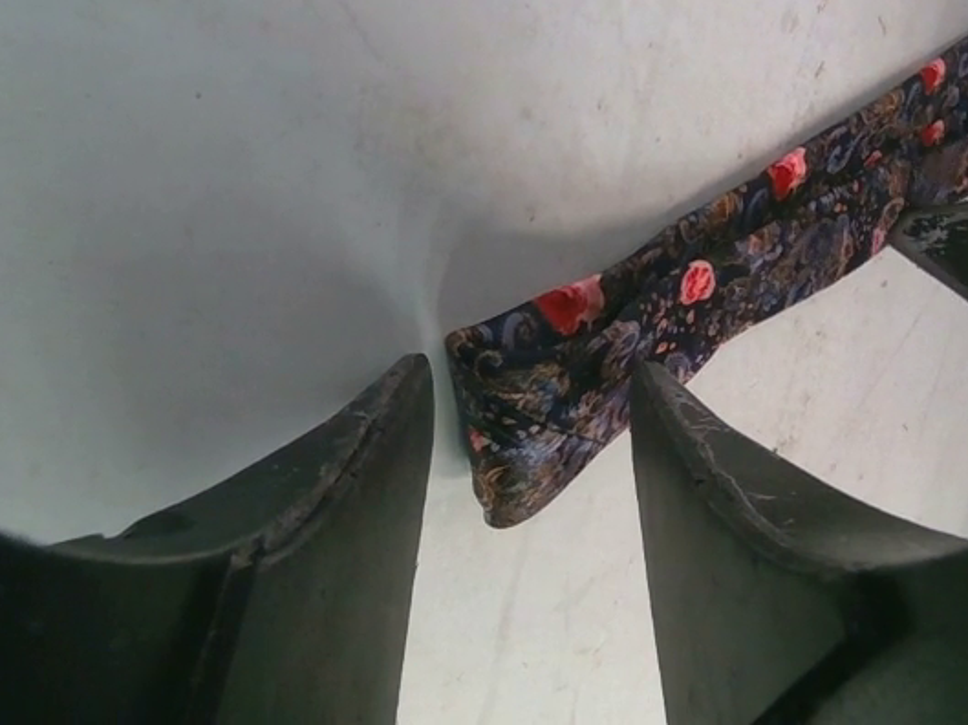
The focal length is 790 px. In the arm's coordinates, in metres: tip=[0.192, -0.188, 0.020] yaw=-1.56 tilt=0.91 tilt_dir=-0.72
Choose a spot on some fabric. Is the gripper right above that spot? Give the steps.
Fabric: pixel (787, 231)
Going straight down, the gripper lands at: (499, 372)
Error right in the picture ≈ 0.099 m
Error up in the picture ≈ 0.016 m
Picture right, in the arm's axes = (cos(yaw), sin(yaw)) = (cos(-1.56), sin(-1.56)) = (0.011, -1.000)
Picture up, in the arm's axes = (-sin(yaw), cos(yaw)) = (1.000, 0.011)
Move = error right × picture right + error up × picture up = 0.099 × (0.011, -1.000) + 0.016 × (1.000, 0.011) = (0.017, -0.099) m
New position = tip + move = (0.192, -0.188) + (0.017, -0.099) = (0.209, -0.287) m
Length of the move = √(0.017² + (-0.099)²) = 0.100 m
Lined up (within 0.02 m)? 0.100 ≥ 0.02, so no
